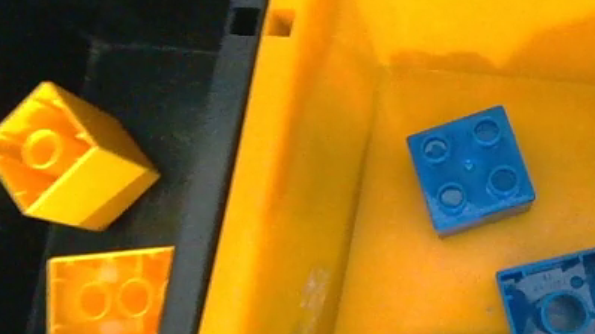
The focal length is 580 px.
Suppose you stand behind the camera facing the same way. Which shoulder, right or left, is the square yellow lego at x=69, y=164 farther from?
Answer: right
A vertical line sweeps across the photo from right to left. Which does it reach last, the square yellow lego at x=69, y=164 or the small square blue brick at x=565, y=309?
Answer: the square yellow lego
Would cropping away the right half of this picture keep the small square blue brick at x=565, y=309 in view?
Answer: no
